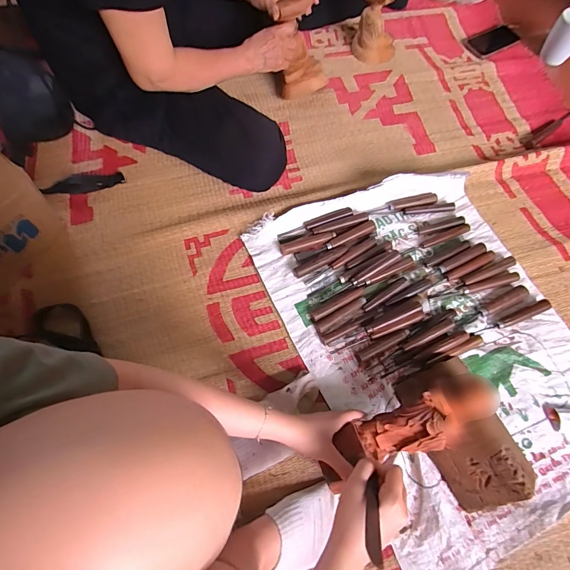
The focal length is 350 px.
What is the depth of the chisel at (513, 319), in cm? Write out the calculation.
Opposite edges: (468, 332), (550, 304)
Real span across the view ≈ 16.0 cm
Span in the image = sqrt((550 - 468)^2 + (332 - 304)^2) = 87 px
Depth = focal length * real span / span in the image = 350 * 16.0 / 87 = 64.4 cm
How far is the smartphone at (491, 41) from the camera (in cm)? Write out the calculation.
Opposite edges: (469, 51), (514, 31)
Real span across the view ≈ 13.5 cm
Span in the image = sqrt((514 - 469)^2 + (51 - 31)^2) = 49 px
Depth = focal length * real span / span in the image = 350 * 13.5 / 49 = 96.4 cm
